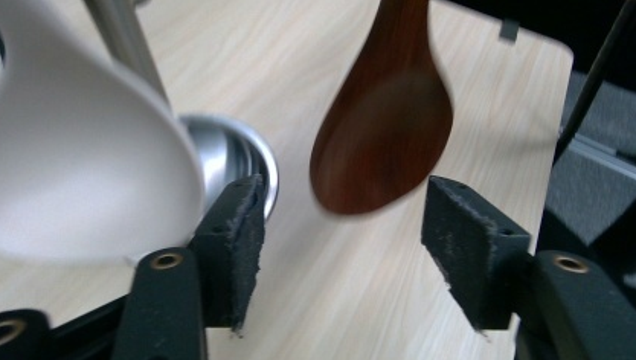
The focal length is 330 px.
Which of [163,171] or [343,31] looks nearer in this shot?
[163,171]

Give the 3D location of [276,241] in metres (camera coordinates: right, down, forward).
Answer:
(-0.031, 0.047, 0.253)

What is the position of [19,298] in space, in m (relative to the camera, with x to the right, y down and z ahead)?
(-0.196, 0.078, 0.214)

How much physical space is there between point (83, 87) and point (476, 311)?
0.142m

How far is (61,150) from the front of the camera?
0.127 metres

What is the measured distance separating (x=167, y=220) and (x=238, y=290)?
84 mm

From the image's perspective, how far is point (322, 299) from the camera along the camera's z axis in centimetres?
23.2

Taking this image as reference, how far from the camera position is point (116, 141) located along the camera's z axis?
0.132 metres

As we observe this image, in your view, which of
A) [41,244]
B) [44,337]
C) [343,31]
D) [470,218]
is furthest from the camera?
[343,31]

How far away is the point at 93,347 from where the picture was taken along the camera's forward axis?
5.8cm

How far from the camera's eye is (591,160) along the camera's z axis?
3.943 feet

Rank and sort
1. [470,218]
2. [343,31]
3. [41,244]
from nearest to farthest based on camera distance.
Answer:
[470,218], [41,244], [343,31]

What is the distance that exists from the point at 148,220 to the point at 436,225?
117 millimetres

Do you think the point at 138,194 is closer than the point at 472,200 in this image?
No

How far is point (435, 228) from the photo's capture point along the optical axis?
3.89 inches

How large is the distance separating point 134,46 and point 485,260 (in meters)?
0.173

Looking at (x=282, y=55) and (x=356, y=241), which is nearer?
(x=356, y=241)

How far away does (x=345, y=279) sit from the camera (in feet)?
0.793

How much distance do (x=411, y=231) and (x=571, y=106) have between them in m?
1.459

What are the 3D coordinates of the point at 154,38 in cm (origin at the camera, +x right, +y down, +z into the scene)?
(-18.5, -16.0, 37.3)

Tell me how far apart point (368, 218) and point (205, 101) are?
0.197m

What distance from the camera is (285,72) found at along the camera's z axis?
0.361m

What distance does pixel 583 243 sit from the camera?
38.4cm
